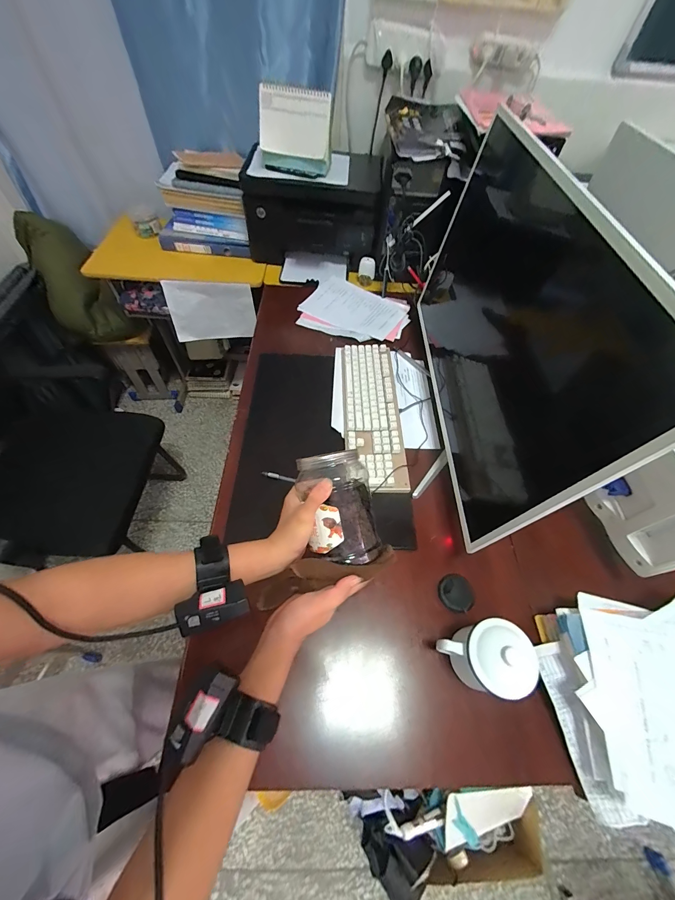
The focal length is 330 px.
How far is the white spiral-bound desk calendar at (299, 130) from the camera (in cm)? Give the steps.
Edge pixels: (295, 86), (295, 174)
True span ≈ 23.9 cm
Span in pixels = 174 − 86 = 88 px
Depth = focal length × true span ÷ span in pixels = 330 × 23.9 ÷ 88 = 89.6 cm
